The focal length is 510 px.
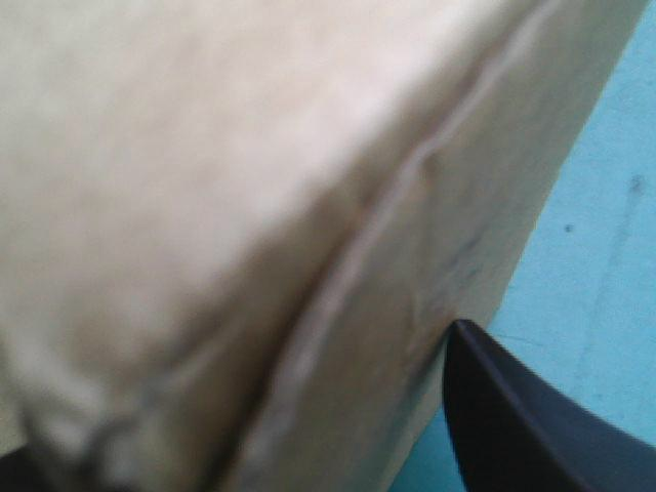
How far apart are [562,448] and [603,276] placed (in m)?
0.167

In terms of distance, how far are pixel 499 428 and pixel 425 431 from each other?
0.120 m

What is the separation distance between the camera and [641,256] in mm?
216

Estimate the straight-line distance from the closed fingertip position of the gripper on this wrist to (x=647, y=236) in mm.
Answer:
169

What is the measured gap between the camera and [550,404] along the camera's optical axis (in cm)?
8.2

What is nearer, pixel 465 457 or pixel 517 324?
pixel 465 457

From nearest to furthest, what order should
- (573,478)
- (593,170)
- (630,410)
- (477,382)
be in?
(573,478)
(477,382)
(630,410)
(593,170)

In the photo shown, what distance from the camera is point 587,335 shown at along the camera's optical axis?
205 millimetres

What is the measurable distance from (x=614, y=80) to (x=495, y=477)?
230 millimetres

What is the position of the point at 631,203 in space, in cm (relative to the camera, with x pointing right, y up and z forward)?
(13.5, 0.8, 22.6)

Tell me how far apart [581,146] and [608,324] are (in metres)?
0.085

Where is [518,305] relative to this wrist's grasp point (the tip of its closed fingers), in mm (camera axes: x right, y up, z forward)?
(79, -3, 91)

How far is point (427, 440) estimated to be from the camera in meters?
0.195

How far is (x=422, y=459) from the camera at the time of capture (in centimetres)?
19.3

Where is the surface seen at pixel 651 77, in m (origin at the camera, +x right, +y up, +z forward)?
(0.160, 0.071, 0.252)

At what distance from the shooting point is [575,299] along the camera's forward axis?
0.211 metres

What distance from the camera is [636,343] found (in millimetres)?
201

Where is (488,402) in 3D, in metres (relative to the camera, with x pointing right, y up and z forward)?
(0.029, -0.033, 0.092)

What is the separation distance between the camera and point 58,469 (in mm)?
62

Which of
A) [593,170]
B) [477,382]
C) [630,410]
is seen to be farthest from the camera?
[593,170]

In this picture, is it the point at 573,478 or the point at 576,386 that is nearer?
the point at 573,478

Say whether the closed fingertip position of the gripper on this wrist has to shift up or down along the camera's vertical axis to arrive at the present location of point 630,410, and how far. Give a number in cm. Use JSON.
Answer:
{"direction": "down", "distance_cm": 3.9}

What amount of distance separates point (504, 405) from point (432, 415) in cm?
11.5

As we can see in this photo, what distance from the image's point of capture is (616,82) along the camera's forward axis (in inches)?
9.96

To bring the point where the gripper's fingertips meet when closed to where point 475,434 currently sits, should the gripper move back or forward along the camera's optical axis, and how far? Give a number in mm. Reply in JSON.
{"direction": "back", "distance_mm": 23}

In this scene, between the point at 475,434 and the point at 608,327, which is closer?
the point at 475,434
